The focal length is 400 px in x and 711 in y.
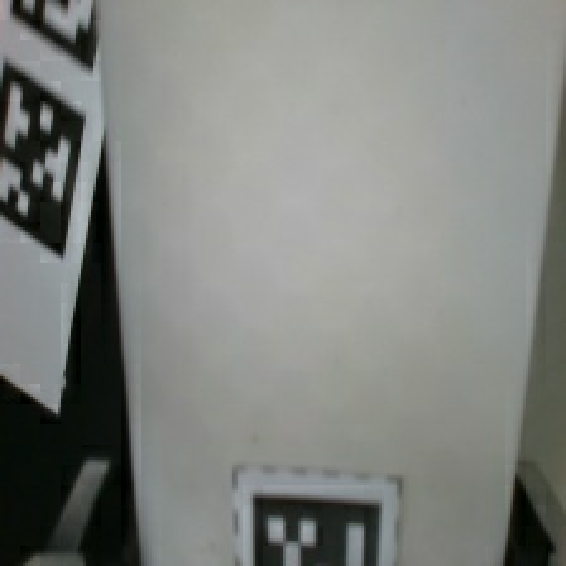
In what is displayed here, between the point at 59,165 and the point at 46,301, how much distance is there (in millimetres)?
47

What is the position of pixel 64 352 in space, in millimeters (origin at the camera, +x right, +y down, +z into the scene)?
(-133, 25, 240)

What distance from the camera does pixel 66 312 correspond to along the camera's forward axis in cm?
23.7

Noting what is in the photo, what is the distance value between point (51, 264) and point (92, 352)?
0.037m

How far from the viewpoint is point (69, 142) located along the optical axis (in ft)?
0.743

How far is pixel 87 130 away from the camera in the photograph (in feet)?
0.739

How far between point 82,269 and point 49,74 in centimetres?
6.3

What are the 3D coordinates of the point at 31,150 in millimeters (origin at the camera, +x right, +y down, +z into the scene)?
(-145, -41, 228)

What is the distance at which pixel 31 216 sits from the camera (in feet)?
0.762

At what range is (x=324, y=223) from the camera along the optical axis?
5.7cm

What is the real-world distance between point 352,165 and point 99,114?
20.7cm

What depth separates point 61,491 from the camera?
0.820 feet

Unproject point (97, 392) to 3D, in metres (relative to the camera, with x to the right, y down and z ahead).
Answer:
(-0.115, 0.039, 0.242)

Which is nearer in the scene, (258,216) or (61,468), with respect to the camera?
(258,216)

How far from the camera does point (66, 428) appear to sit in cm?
24.6

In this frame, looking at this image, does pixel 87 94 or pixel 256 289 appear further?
pixel 87 94

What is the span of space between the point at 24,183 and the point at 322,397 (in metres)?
0.233

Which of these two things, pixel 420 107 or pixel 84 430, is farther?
pixel 84 430

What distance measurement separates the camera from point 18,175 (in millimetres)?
230

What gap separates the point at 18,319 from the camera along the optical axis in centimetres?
23.9

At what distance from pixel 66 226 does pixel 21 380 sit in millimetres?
63
